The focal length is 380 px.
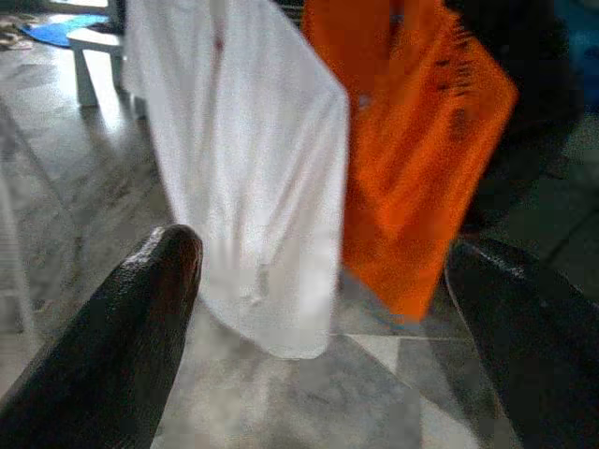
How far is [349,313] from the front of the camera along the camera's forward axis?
3.168 ft

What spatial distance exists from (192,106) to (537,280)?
0.53 m

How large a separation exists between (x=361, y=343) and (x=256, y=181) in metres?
0.55

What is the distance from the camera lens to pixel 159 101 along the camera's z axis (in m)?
0.56

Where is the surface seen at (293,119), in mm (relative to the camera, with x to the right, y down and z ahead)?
(-12, -129, 473)

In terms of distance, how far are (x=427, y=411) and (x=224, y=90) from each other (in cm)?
75.6

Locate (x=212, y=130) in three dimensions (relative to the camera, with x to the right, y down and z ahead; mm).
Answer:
(-125, -130, 531)

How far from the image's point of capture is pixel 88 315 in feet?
0.21

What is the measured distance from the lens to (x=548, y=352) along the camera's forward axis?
6.6 cm

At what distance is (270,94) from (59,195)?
0.99 m

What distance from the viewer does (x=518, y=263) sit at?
80 millimetres

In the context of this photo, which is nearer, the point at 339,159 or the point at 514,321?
the point at 514,321

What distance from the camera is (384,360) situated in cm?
88.3

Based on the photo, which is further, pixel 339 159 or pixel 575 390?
pixel 339 159

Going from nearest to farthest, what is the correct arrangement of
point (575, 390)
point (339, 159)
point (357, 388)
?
point (575, 390) → point (339, 159) → point (357, 388)

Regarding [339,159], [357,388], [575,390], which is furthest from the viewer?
[357,388]

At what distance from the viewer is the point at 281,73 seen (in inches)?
17.77

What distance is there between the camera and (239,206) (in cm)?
56.8

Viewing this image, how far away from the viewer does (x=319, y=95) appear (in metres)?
0.45

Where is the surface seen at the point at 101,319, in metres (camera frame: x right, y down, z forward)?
(-0.033, 0.016, 0.062)

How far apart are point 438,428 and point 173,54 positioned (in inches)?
33.39

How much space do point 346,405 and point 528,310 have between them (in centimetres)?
82.2

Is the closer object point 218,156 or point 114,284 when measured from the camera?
point 114,284
